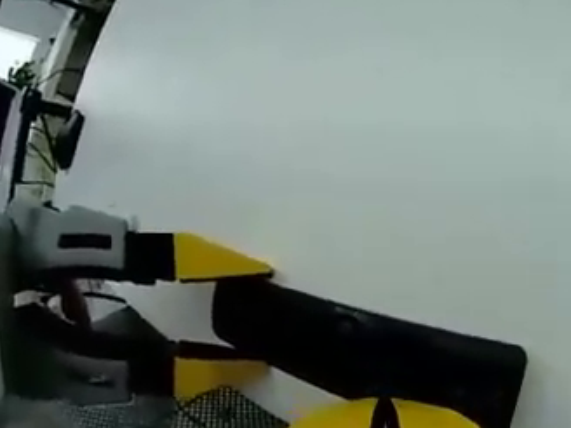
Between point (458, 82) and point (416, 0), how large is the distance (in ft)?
0.183

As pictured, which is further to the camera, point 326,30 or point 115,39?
point 115,39

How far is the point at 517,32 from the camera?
116mm

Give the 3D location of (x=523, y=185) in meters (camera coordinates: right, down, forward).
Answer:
(0.083, -0.011, 0.110)

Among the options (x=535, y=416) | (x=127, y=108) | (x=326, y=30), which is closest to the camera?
(x=535, y=416)

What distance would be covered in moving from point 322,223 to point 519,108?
0.326 feet

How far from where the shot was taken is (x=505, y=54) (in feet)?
0.390

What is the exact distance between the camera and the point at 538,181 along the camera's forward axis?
0.106m

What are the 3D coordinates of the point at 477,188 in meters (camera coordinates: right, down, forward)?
(0.070, -0.010, 0.122)

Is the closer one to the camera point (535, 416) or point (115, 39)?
point (535, 416)

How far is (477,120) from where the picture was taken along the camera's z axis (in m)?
0.125

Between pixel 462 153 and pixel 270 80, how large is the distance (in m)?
0.128

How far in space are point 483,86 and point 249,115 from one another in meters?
0.138

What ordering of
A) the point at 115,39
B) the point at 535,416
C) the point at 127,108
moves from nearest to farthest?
the point at 535,416 < the point at 127,108 < the point at 115,39

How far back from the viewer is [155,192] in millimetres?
295

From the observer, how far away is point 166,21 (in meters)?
0.368

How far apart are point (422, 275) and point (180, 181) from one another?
0.637ft

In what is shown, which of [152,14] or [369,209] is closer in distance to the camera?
[369,209]

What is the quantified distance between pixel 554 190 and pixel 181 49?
0.323m

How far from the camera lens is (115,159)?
385 mm

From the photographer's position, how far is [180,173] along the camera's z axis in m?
0.269

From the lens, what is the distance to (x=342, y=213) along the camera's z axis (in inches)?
6.43

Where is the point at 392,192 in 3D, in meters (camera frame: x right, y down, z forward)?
(0.044, -0.009, 0.147)
